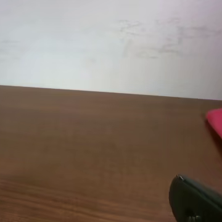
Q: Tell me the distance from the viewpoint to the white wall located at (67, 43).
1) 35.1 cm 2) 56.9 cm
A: 2
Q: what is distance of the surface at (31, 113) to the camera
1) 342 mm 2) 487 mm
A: 2
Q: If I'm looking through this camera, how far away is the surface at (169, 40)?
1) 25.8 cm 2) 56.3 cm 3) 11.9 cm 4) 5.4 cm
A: 2
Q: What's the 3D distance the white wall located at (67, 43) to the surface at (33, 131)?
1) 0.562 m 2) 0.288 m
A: 2
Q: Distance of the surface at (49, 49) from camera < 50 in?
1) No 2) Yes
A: 2
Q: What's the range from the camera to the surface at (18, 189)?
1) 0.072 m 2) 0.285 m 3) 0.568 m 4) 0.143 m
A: 2
